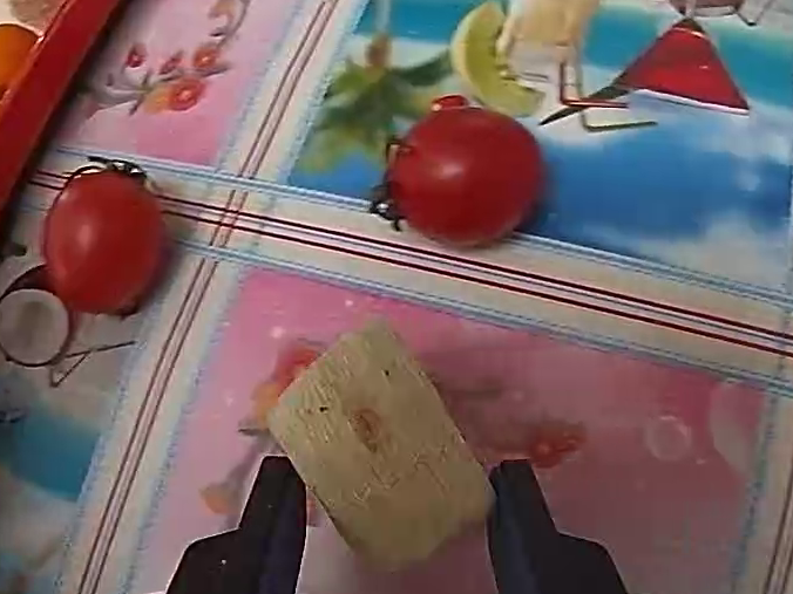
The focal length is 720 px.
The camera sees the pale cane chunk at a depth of ten centimetres.
